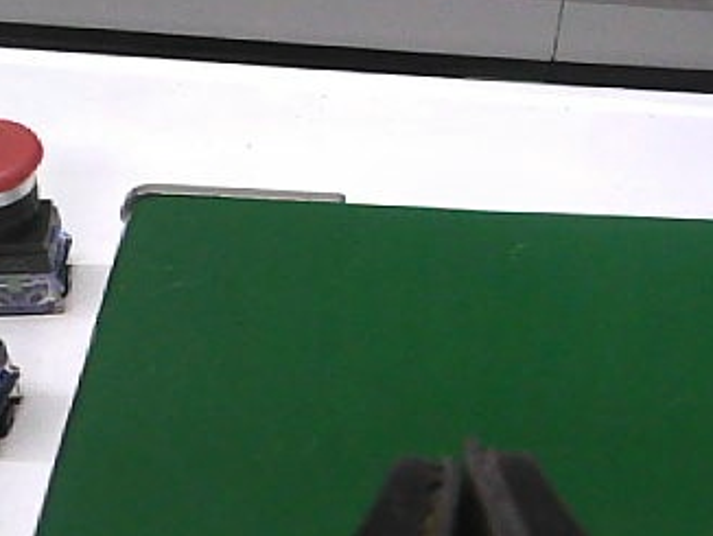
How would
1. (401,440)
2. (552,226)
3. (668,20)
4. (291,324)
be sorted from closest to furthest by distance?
(401,440) → (291,324) → (552,226) → (668,20)

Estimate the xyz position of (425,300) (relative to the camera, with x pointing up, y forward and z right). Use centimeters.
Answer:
(-1.1, 36.3, 2.3)

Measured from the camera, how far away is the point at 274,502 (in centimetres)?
30.7

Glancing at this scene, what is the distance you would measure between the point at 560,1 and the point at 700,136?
0.326 ft

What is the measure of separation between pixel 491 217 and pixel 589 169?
146 mm

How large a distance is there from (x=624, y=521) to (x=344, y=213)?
15.2 cm

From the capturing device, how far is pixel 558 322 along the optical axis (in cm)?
35.7

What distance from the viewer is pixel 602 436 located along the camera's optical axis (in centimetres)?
32.3

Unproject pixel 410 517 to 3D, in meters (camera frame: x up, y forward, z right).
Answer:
(-0.023, 0.099, 0.005)

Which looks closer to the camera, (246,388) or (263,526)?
(263,526)

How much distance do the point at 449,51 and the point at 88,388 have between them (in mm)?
305

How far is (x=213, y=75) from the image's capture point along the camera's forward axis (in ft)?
1.852

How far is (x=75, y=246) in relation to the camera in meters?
0.474

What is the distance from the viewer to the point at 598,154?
0.527m

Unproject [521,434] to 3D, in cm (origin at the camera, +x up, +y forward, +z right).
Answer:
(-5.1, 32.4, 5.0)

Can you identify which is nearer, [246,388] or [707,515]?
[707,515]

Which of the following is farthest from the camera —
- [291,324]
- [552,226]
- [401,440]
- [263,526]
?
[552,226]

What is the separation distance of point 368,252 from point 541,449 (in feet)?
0.322

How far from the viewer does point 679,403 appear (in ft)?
1.093

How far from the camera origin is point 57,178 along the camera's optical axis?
505 millimetres

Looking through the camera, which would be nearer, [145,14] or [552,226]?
[552,226]

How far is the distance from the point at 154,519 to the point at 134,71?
12.49 inches

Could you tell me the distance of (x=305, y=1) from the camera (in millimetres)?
549
